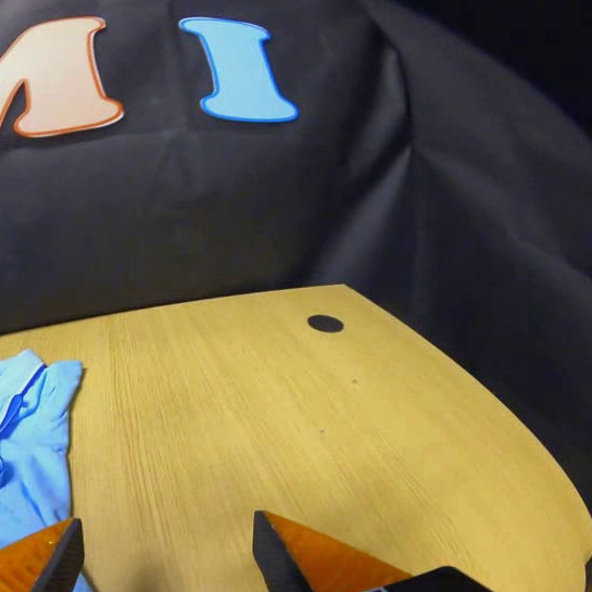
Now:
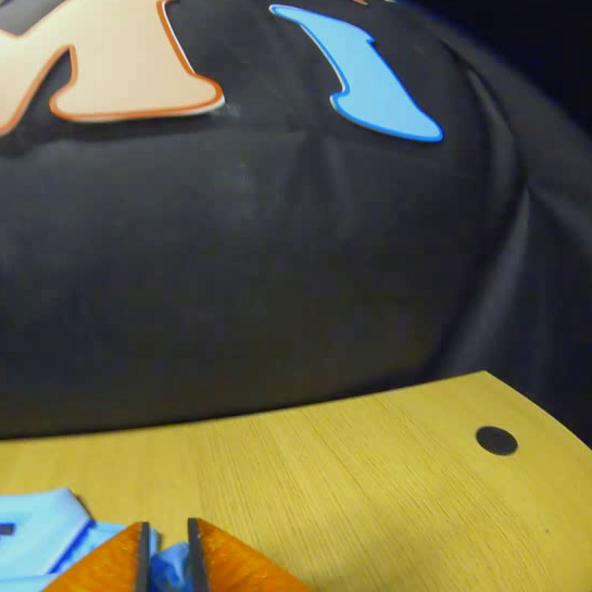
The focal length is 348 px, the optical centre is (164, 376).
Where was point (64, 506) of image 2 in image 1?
[28, 358]
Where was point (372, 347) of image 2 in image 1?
[231, 264]
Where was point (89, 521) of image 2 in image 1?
[43, 365]
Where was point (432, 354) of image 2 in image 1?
[297, 265]
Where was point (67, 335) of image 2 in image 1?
[30, 263]
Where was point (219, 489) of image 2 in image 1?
[121, 346]
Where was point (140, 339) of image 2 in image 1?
[74, 263]
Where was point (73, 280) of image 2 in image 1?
[33, 231]
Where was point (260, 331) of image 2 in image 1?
[147, 256]
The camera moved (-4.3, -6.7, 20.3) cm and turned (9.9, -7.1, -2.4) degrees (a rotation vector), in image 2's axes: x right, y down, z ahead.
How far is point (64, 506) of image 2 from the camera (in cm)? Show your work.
Match in image 1: (28, 358)
Lens distortion: too large to triangulate
Depth by eye ≈ 24.4 cm
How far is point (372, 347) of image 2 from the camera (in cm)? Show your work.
Match in image 1: (231, 264)
Lens distortion: too large to triangulate
Depth by eye ≈ 32.2 cm
